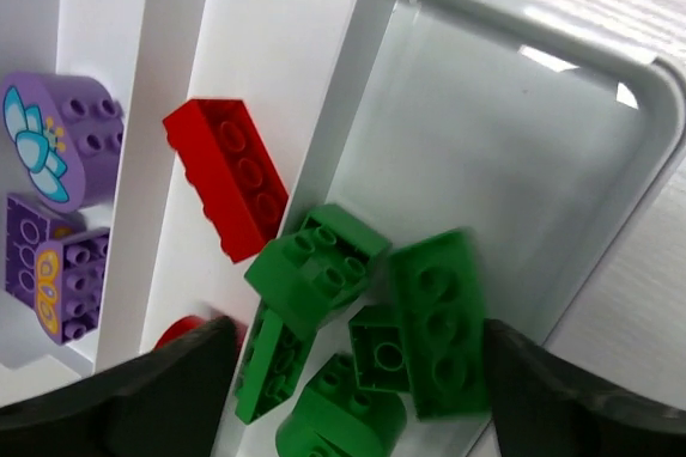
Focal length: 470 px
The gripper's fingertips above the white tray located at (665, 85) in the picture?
No.
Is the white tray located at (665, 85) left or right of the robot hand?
The answer is right.
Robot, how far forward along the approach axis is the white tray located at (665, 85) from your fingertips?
0.034 m.
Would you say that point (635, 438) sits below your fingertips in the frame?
Yes.
